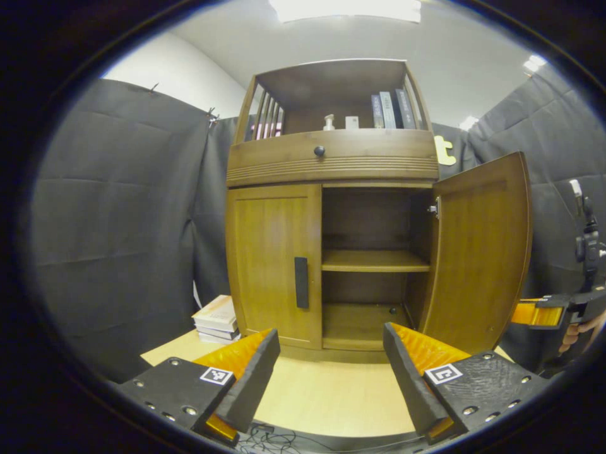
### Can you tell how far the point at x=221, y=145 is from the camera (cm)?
Maybe 70.8 cm.

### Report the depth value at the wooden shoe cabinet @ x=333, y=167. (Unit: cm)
The camera is 21.2 cm from the wooden shoe cabinet @ x=333, y=167.

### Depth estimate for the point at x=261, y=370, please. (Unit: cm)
8.9 cm, roughly.

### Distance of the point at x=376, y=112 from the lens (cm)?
Its depth is about 24.5 cm.

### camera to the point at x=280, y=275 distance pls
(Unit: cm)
Close to 23.0 cm.

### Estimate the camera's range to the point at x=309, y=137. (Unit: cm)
About 22.2 cm from the camera.

